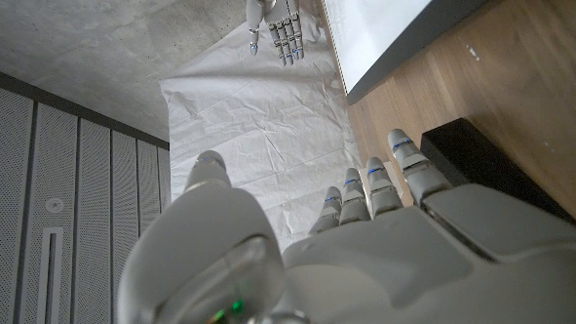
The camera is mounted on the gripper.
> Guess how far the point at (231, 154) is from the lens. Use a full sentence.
The z-distance from the camera to the point at (231, 154) is 0.948 metres.
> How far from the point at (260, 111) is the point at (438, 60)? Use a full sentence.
distance from the point at (438, 60) to the point at (260, 111) is roughly 0.808 metres
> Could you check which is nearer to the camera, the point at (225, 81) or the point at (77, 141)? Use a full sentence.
Of the two, the point at (225, 81) and the point at (77, 141), the one nearest the camera is the point at (225, 81).
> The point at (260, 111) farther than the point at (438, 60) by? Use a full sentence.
The depth of the point at (260, 111) exceeds that of the point at (438, 60) by 0.756 metres.
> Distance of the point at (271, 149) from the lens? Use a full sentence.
In this image, the depth of the point at (271, 149) is roughly 0.908 metres.
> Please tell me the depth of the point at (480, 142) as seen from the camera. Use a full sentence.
Seen from the camera, the point at (480, 142) lies at a depth of 0.163 metres.
